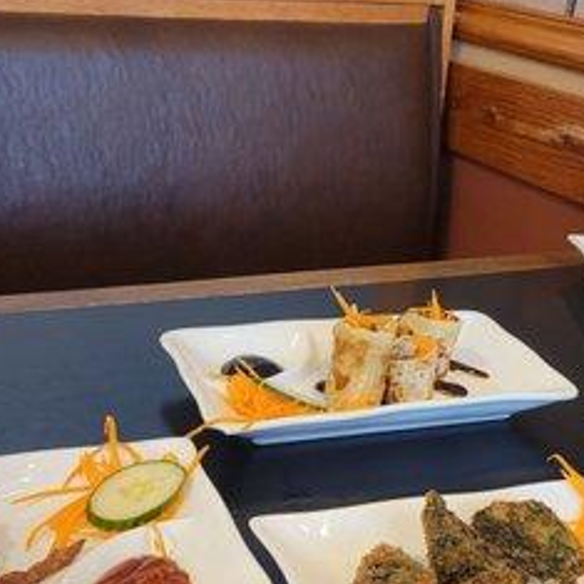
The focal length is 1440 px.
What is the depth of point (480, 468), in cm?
74.7
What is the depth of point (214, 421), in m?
0.737
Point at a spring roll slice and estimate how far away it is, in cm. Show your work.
Position in the image: (359, 366)
Opposite edges: (349, 408), (369, 326)
Span in pixels = √((369 - 349)² + (408 - 326)²) = 84 px
Real span ≈ 4.5 cm
Distance from the camera = focal length · real span / span in pixels = 1440 · 4.5 / 84 = 77.1 cm
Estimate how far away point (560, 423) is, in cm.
79.8
